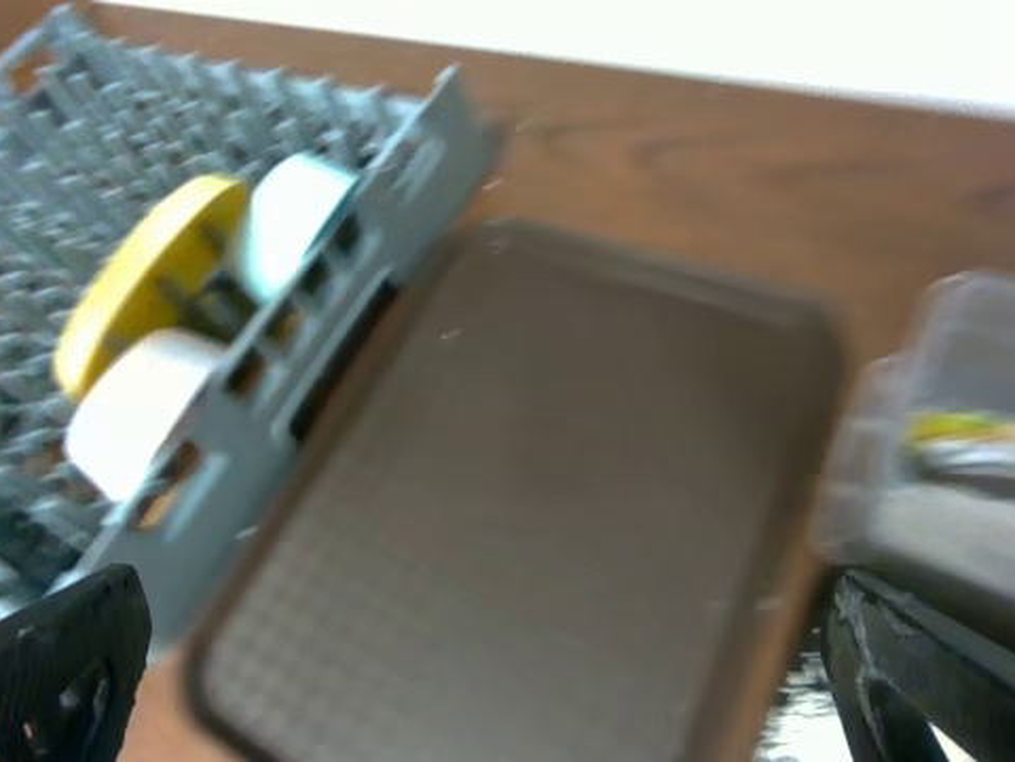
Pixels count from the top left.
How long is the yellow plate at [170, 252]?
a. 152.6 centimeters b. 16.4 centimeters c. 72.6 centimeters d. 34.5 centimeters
b
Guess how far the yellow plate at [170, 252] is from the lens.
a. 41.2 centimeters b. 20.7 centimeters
a
